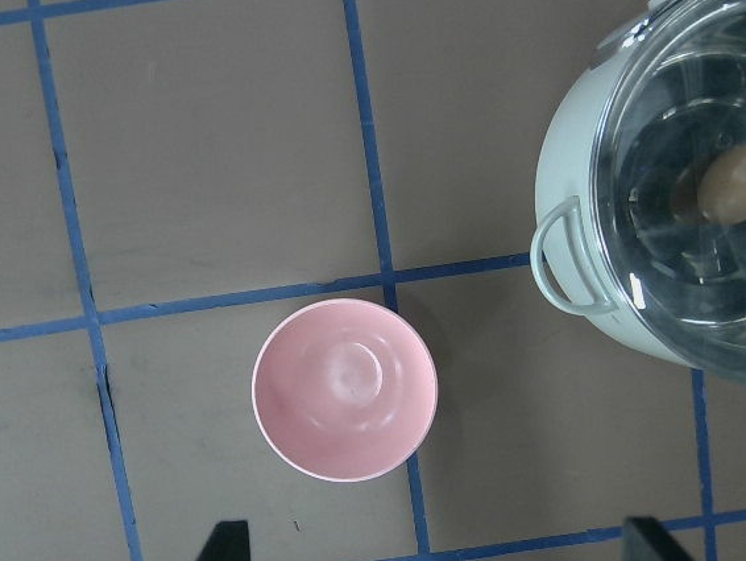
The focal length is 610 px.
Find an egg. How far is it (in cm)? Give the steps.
Location: (737, 185)
Edge pixels: (736, 145), (736, 223)
Size in the image = 223 − 145 = 78 px
True size ≈ 5.2 cm
Depth = focal length × true size ÷ size in the image = 610 × 5.2 ÷ 78 = 40.7 cm
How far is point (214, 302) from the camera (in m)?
0.487
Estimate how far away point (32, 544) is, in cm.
50.8
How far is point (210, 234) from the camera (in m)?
0.481
